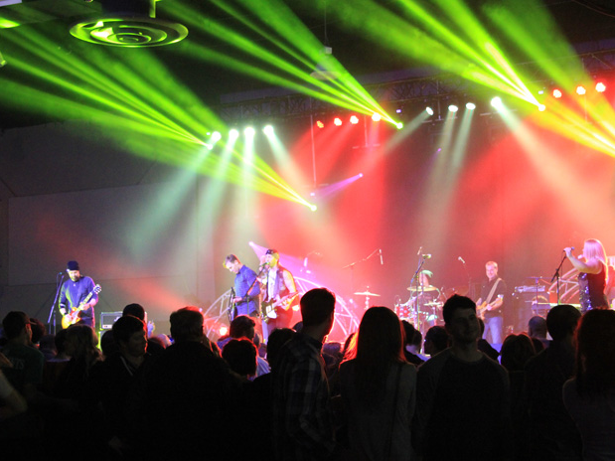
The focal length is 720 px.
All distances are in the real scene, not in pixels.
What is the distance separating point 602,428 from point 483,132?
11704 millimetres

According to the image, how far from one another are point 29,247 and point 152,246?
11.3 ft

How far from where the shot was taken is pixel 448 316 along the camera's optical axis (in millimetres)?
3695

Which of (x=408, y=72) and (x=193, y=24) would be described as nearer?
(x=193, y=24)

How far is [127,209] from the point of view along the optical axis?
55.8 feet

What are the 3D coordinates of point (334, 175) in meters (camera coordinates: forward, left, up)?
(15.57, -0.58, 1.20)

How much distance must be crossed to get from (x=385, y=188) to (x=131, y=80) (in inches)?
229

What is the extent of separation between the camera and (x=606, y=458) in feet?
10.1

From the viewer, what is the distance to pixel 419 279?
548 inches

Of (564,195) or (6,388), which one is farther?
(564,195)

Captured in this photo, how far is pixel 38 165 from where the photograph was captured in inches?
707

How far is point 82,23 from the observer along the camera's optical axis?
627 cm

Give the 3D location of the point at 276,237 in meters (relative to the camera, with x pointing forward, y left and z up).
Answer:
(15.94, 0.68, -0.17)

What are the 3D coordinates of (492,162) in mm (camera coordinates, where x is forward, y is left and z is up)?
(14225, -3679, 1355)

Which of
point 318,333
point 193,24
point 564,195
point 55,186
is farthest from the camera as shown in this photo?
point 55,186

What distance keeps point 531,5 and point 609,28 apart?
6.56 ft

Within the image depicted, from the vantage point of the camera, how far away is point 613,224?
13.4 meters

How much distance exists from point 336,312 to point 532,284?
13.0ft

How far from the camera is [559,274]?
13707mm

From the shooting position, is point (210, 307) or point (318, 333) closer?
point (318, 333)

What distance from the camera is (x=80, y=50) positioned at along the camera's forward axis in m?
13.2

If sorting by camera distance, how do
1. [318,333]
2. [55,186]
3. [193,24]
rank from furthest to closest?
1. [55,186]
2. [193,24]
3. [318,333]

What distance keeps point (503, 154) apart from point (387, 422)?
1163cm
